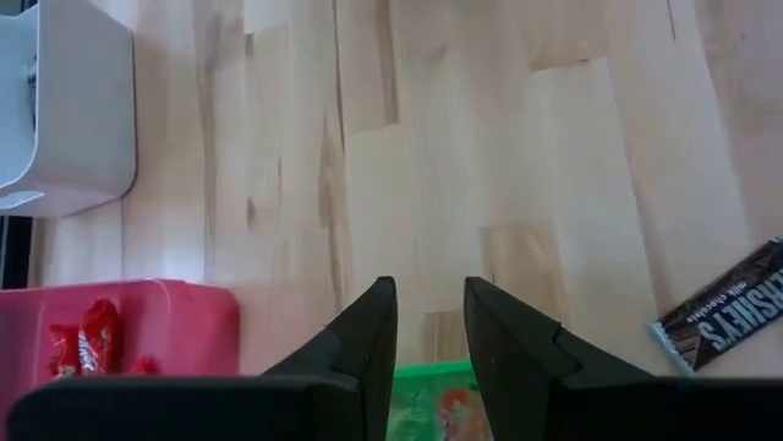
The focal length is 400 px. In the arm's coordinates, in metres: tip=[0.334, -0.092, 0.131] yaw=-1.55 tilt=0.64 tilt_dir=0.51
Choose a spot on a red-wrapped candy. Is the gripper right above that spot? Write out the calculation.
Red-wrapped candy: pixel (99, 326)
Going straight down, the gripper lands at: (488, 301)
Offset right in the picture ≈ -0.310 m
Offset up in the picture ≈ -0.020 m
Picture right, in the arm's axes = (cos(yaw), sin(yaw)) = (cos(-1.55), sin(-1.55)) = (0.021, -1.000)
Picture up, in the arm's axes = (-sin(yaw), cos(yaw)) = (1.000, 0.021)
Move = offset right × picture right + offset up × picture up = -0.310 × (0.021, -1.000) + (-0.020) × (1.000, 0.021) = (-0.027, 0.310) m
Goal = tip + move = (0.334, -0.092) + (-0.027, 0.310) = (0.307, 0.218) m
Distance to move = √((-0.027)² + 0.310²) = 0.311 m
Lined up (within 0.02 m)? 0.311 ≥ 0.02, so no
